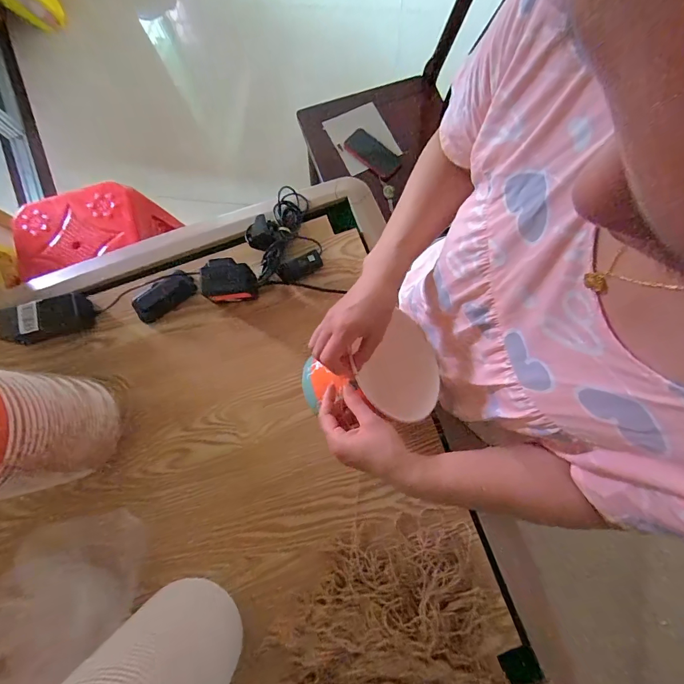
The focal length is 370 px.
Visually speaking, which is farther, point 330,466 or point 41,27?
point 41,27

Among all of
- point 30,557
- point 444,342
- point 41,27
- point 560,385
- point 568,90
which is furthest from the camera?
point 41,27

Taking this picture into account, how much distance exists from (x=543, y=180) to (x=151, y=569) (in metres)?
0.71

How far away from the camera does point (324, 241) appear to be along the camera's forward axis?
0.66m

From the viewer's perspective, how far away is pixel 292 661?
529mm

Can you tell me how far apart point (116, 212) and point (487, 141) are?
34.66 inches

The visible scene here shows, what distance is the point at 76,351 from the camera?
64.4 centimetres

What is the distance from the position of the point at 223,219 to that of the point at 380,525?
59.1cm

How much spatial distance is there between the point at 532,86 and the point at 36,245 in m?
1.05

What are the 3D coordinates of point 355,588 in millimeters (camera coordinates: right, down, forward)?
(20, 363, 551)

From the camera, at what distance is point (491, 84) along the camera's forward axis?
280mm

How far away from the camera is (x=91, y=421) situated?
21.01 inches

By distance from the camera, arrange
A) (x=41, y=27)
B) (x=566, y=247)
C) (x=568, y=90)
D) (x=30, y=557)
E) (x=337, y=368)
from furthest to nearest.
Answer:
(x=41, y=27)
(x=30, y=557)
(x=337, y=368)
(x=566, y=247)
(x=568, y=90)

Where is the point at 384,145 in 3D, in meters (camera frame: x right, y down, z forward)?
(0.122, -0.562, 1.071)

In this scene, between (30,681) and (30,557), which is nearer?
(30,681)

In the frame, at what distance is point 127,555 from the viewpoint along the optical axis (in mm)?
581

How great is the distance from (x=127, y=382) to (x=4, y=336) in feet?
0.72

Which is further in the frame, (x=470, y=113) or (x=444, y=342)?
(x=444, y=342)

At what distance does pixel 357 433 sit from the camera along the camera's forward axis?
39.9 centimetres

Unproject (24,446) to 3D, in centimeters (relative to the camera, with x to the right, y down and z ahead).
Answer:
(-36.6, 12.1, 43.1)

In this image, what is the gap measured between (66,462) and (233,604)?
12.61 inches

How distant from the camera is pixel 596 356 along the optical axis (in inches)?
10.47

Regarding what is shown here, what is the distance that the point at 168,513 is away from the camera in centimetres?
59.5
